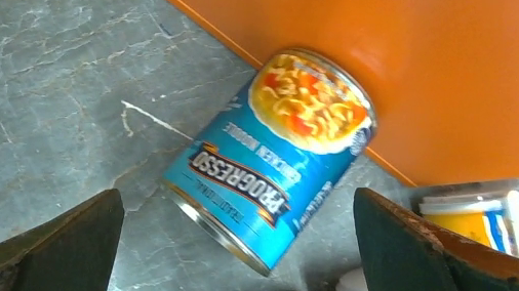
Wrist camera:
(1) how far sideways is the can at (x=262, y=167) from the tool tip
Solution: 0.5 in to the right
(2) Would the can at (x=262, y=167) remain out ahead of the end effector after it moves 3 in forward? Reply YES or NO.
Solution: NO
